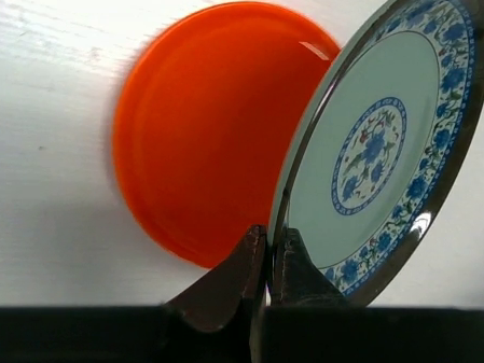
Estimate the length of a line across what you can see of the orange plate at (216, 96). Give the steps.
Physical size: about 13.5 cm
Edges: (158, 243), (258, 3)
Apparent size = sqrt((258 - 158)^2 + (243 - 3)^2) = 260 px
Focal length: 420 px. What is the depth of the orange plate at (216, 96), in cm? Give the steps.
Depth = focal length * physical size / apparent size = 420 * 13.5 / 260 = 21.8 cm
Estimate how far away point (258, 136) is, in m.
0.243
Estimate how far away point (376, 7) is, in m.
0.266
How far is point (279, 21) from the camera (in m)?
0.225
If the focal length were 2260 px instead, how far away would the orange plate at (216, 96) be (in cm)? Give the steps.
Depth = focal length * physical size / apparent size = 2260 * 13.5 / 260 = 117.3 cm
